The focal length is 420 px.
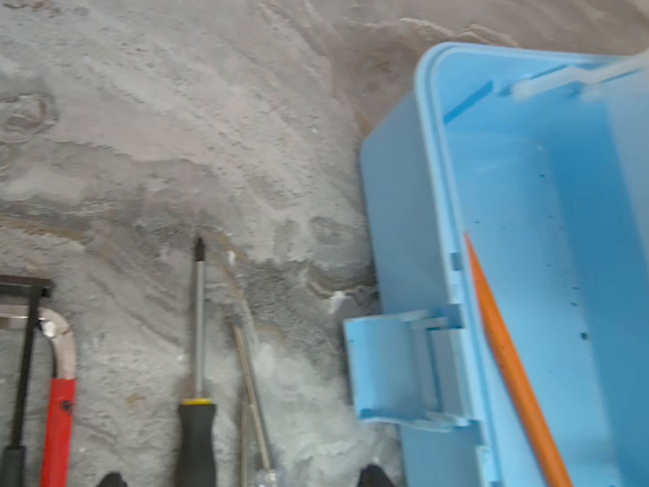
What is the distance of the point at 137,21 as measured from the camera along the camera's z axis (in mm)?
223

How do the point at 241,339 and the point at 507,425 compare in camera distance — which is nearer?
the point at 241,339

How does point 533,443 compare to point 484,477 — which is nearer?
point 484,477

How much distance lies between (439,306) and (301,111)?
132 mm

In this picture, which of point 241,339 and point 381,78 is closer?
point 241,339

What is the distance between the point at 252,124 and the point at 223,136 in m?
0.019

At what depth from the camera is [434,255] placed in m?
0.191

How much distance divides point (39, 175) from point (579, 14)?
39.8 centimetres

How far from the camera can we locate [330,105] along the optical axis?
0.263 metres

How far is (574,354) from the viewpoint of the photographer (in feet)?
0.965

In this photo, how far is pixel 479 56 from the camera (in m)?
0.214

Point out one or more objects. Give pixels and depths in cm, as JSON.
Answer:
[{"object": "red hex key", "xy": [54, 451], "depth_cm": 16.0}]

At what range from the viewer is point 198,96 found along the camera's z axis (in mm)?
229

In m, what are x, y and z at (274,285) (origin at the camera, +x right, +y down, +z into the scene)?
(-0.028, 0.021, 0.224)

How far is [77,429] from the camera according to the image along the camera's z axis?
0.567 feet

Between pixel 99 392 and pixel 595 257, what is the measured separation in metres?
0.299

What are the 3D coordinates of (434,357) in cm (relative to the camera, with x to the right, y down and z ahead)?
(4.3, 4.4, 18.8)

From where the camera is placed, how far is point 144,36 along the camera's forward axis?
22.3cm
